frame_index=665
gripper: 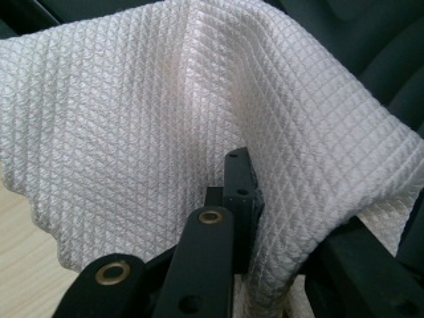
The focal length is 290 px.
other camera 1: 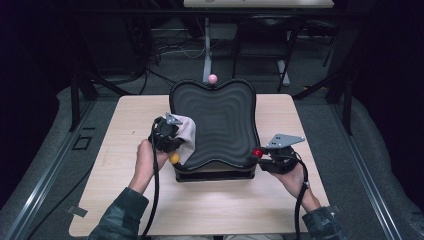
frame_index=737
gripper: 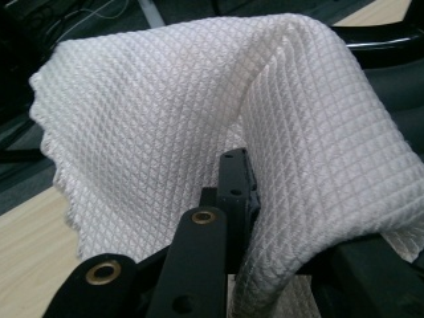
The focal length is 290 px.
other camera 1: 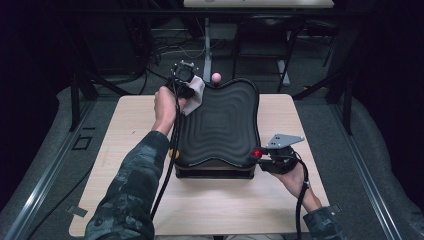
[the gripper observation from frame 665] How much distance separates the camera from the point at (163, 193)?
5 in

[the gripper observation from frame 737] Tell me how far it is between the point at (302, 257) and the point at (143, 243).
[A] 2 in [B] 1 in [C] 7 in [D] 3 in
D

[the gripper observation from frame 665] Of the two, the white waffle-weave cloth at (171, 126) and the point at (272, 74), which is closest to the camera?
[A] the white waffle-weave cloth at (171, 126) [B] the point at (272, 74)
B

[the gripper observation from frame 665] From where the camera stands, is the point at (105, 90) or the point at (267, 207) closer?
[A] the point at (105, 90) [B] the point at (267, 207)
B

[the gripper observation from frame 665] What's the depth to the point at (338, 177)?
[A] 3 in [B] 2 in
A

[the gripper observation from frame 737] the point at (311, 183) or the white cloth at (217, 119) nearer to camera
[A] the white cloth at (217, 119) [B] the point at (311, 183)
B

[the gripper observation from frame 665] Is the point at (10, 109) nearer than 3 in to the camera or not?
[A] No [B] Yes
A

